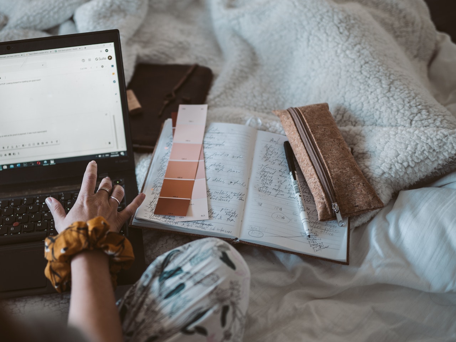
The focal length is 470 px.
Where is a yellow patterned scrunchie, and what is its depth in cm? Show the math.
Pixel: (81, 242)
Opposite edges: (46, 259), (128, 241)
Apparent size = √((128 − 46)² + (259 − 241)²) = 84 px
True size ≈ 9.3 cm
Depth = focal length × true size ÷ apparent size = 470 × 9.3 ÷ 84 = 52.0 cm
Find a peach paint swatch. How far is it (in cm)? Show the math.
Pixel: (183, 161)
Opposite edges: (171, 214), (196, 104)
Apparent size = √((196 − 171)² + (214 − 104)²) = 113 px
True size ≈ 16.3 cm
Depth = focal length × true size ÷ apparent size = 470 × 16.3 ÷ 113 = 67.8 cm
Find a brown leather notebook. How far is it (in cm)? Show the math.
Pixel: (164, 97)
Opposite edges: (131, 138), (194, 65)
Apparent size = √((194 − 131)² + (138 − 65)²) = 96 px
True size ≈ 16.9 cm
Depth = focal length × true size ÷ apparent size = 470 × 16.9 ÷ 96 = 82.7 cm
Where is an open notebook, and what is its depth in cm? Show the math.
Pixel: (246, 195)
Opposite edges: (153, 156), (348, 238)
Apparent size = √((348 − 153)² + (238 − 156)²) = 212 px
True size ≈ 28.8 cm
Depth = focal length × true size ÷ apparent size = 470 × 28.8 ÷ 212 = 63.8 cm
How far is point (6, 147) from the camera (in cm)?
64.2
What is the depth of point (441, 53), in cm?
86.2
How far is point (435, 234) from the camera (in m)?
0.595
